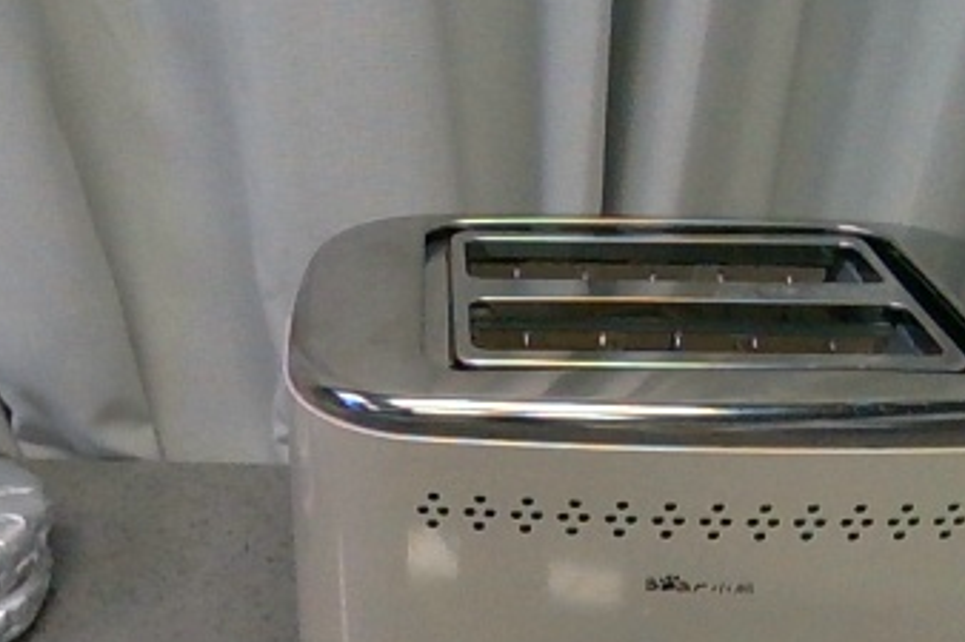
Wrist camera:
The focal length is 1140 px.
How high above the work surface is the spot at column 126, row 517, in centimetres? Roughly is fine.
0 cm
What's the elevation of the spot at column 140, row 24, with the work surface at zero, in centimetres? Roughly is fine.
22 cm
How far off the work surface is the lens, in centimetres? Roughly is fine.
33 cm
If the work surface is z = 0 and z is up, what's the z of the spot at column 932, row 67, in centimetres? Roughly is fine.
21 cm
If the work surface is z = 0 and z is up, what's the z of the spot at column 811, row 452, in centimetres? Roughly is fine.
17 cm
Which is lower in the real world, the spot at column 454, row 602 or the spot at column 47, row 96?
the spot at column 454, row 602
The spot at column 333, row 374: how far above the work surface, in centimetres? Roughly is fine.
18 cm
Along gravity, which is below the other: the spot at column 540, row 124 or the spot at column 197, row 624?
the spot at column 197, row 624
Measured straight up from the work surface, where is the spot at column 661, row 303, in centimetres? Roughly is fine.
18 cm
